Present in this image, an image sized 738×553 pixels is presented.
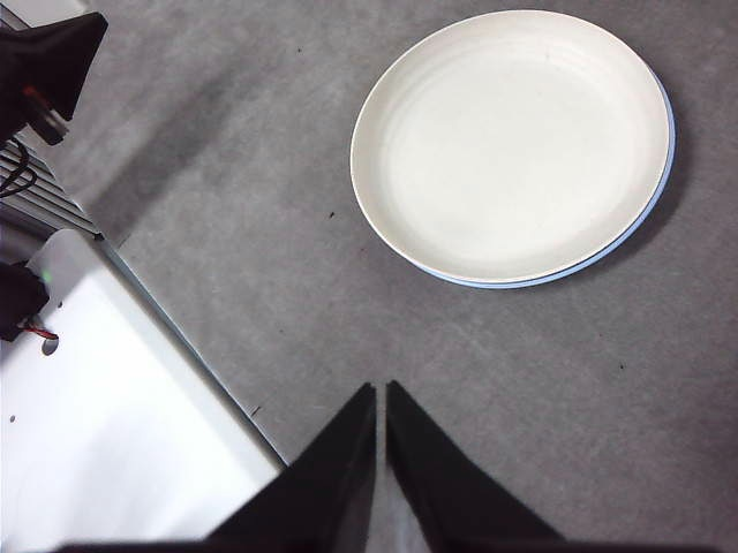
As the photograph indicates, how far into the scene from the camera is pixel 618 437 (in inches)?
11.40

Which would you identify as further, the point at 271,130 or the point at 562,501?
the point at 271,130

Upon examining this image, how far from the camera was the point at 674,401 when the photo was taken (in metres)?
0.286

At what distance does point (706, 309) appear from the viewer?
296 mm

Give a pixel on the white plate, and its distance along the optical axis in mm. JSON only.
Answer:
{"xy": [513, 143], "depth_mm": 368}

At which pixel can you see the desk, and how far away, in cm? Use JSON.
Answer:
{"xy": [483, 380], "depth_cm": 32.7}

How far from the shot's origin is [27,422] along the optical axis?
0.443 metres

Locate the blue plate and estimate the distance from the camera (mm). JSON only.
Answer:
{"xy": [657, 189], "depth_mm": 301}

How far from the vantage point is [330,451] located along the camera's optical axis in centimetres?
8.9

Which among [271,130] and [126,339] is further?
[271,130]

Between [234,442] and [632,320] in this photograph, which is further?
[234,442]

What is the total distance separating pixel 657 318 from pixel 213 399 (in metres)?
0.304

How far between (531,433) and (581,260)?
4.15 inches

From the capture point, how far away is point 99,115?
1.834 feet

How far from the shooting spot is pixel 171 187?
48.4 centimetres

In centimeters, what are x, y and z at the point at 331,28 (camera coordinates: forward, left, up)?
(48.2, 4.3, 22.8)

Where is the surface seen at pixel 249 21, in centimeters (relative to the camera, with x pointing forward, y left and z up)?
(52.6, 12.9, 25.6)

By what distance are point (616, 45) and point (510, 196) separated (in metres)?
0.117

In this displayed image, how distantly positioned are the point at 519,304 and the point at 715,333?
0.107 meters

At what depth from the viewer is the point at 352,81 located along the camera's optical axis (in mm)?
452
